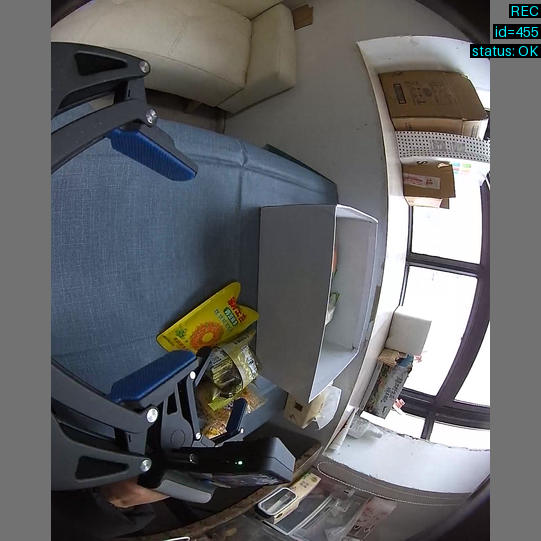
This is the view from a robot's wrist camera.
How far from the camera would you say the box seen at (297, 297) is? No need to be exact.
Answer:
Close to 10 inches.
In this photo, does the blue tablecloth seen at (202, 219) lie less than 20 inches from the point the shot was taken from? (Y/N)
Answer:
Y
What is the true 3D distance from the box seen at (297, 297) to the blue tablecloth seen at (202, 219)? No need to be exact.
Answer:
Around 6 inches.
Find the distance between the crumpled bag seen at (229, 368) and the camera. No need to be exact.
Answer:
Maybe 9 inches.
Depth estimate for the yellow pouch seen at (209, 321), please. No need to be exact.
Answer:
Approximately 10 inches.
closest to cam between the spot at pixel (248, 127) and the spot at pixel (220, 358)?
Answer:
It looks like the spot at pixel (220, 358) is nearer.
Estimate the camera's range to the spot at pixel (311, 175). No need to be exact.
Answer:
15 inches.
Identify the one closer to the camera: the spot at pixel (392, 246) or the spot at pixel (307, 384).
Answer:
Should be the spot at pixel (307, 384).
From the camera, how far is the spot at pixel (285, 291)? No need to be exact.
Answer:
Around 11 inches.
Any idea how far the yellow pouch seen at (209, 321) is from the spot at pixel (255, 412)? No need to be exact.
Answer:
About 11 inches apart.
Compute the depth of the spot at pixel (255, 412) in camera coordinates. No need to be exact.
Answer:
Its depth is about 15 inches.
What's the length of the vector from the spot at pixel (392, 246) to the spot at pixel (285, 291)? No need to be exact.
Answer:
15 inches
